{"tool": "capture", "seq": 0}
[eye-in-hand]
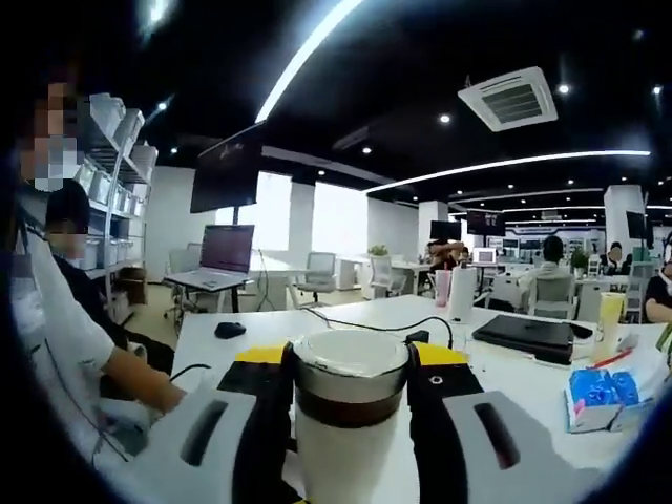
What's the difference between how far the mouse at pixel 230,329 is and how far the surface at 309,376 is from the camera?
0.5 metres.
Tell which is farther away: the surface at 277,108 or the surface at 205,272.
The surface at 277,108.
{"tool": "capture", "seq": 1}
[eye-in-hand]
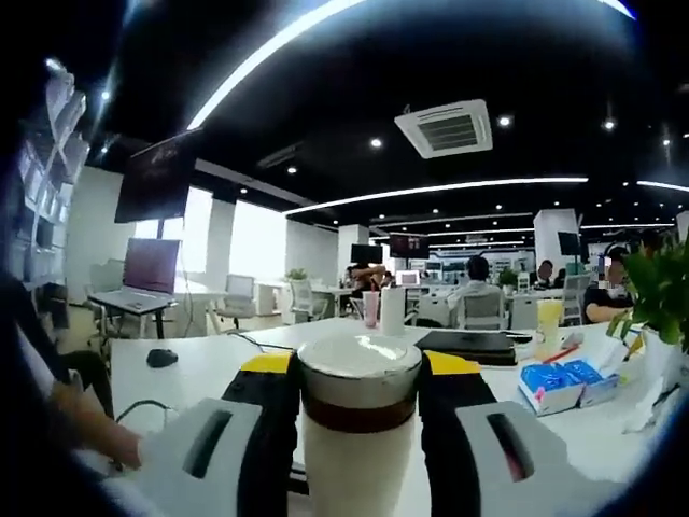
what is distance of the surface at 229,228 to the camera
4.5 metres.
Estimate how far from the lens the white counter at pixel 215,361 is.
0.5 metres.
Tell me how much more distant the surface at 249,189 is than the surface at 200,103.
2.7 metres.
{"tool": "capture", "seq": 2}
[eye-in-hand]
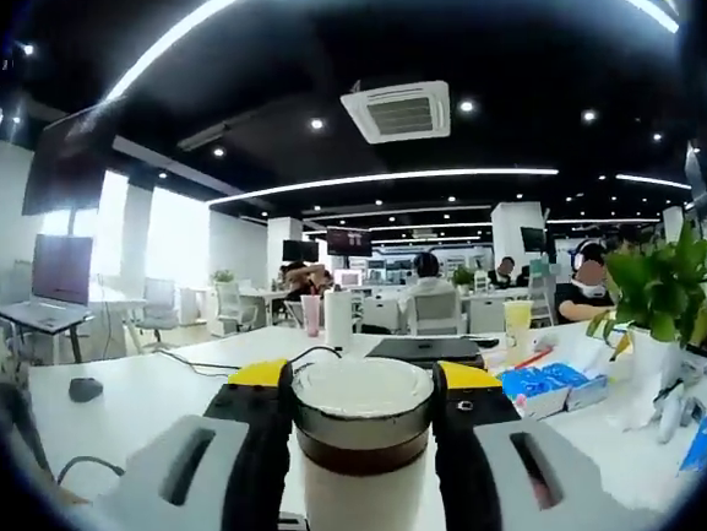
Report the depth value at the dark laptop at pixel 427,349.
0.8 metres.
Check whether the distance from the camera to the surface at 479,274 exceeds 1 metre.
Yes.
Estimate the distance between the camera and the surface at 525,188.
4.2 metres.
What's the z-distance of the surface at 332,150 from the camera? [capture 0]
4.0 metres.
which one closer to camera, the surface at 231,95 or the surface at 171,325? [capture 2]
The surface at 231,95.
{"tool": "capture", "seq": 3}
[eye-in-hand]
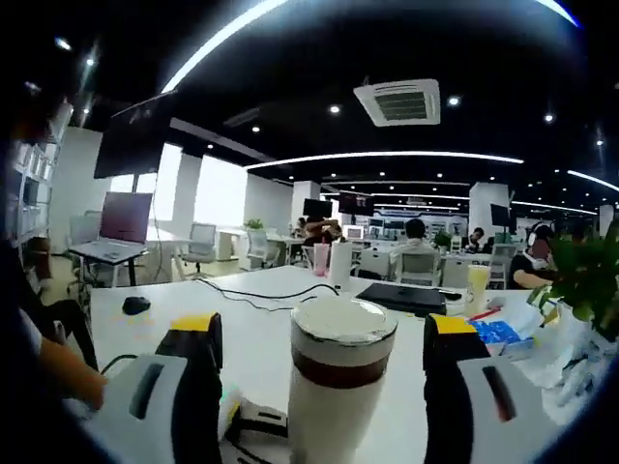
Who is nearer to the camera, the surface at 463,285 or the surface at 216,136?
The surface at 463,285.
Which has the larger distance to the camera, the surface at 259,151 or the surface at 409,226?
The surface at 259,151.
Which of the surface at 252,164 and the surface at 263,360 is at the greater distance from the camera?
The surface at 252,164.
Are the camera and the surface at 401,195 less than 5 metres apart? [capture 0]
No.
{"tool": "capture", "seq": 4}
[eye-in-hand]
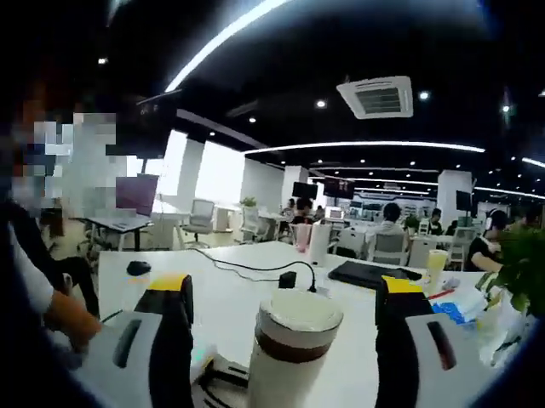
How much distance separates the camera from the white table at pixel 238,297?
0.5 metres.
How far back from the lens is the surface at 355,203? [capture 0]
6.0 metres.
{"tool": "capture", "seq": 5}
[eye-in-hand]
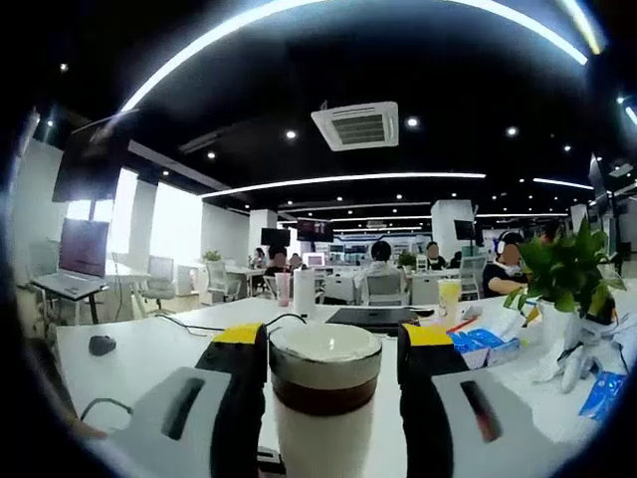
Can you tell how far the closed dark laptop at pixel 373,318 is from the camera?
0.7 metres.
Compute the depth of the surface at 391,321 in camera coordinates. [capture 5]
0.7 metres.
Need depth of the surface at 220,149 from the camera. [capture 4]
5.3 metres.
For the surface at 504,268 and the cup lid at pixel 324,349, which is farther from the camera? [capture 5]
The surface at 504,268.
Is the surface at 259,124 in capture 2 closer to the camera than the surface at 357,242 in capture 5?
Yes.
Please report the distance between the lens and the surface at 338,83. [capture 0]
2.1 metres.
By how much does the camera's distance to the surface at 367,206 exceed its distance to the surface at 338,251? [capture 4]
2.8 metres.
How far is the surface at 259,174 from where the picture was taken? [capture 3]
6.2 metres.
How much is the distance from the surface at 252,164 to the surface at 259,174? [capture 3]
0.7 metres.
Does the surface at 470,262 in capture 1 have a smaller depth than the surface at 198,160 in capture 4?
Yes.
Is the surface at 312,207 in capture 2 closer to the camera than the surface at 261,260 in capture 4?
No.
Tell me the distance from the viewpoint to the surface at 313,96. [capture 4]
2.7 metres.
